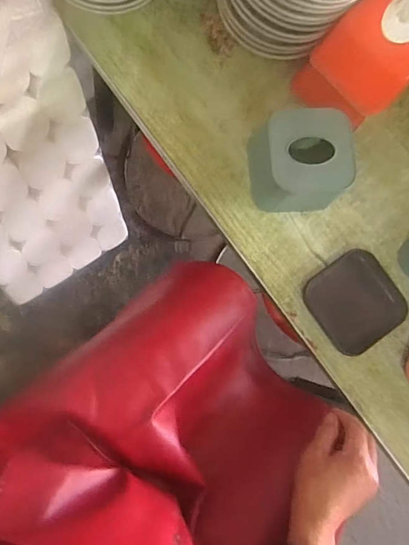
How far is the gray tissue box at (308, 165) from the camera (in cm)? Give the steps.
Opposite edges: (247, 160), (356, 160)
Physical size ≈ 14.1 cm
Size in the image = 356 − 247 = 109 px
Focal length ≈ 420 px
Depth = focal length × physical size ÷ size in the image = 420 × 14.1 ÷ 109 = 54.3 cm
